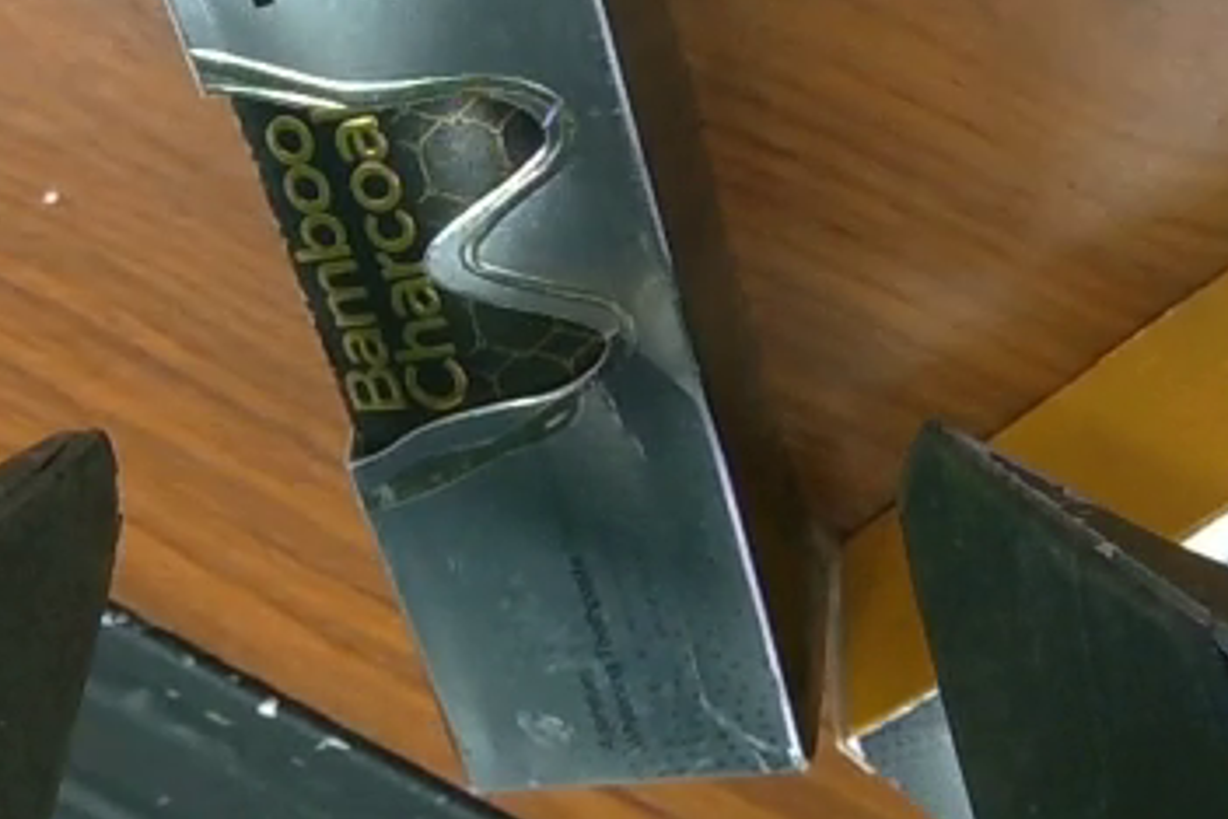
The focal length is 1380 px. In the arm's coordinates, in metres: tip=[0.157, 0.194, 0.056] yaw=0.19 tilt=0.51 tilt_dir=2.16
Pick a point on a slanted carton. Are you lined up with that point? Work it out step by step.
Slanted carton: at (421, 134)
Where the gripper would land: (528, 407)
Error right in the image ≈ -0.012 m
Error up in the image ≈ 0.033 m
Image right, in the arm's axes = (cos(yaw), sin(yaw)) = (cos(0.19), sin(0.19)) = (0.982, 0.189)
Image up, in the arm's axes = (-sin(yaw), cos(yaw)) = (-0.189, 0.982)
Move = error right * image right + error up * image up = -0.012 * (0.982, 0.189) + 0.033 * (-0.189, 0.982) = (-0.018, 0.030) m
New position = tip + move = (0.157, 0.194) + (-0.018, 0.030) = (0.139, 0.224) m
Distance to move = sqrt((-0.018)^2 + 0.030^2) = 0.035 m
Lined up (within 0.02 m)? 0.035 >= 0.02, so no
